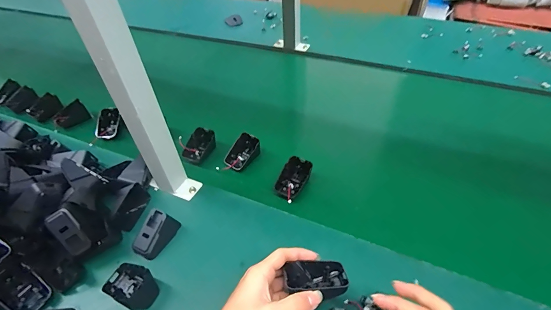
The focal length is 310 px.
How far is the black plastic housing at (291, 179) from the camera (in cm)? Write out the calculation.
Opposite edges: (308, 160), (287, 201)
Physical span: about 8.0 cm
Span in pixels = sqrt((308 - 287)^2 + (201 - 160)^2) = 46 px
Depth = focal length * physical span / span in pixels = 310 * 8.0 / 46 = 53.9 cm
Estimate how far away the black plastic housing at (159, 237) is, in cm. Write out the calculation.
Opposite edges: (168, 214), (142, 256)
Physical span: about 7.4 cm
Span in pixels = sqrt((168 - 142)^2 + (256 - 214)^2) = 49 px
Depth = focal length * physical span / span in pixels = 310 * 7.4 / 49 = 46.8 cm
